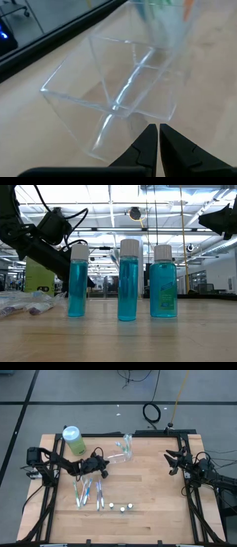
To be level with the station at (x=114, y=86), the gripper must still advance 4 in.
Compared with the jaws, the station at (x=114, y=86) is off to the left.
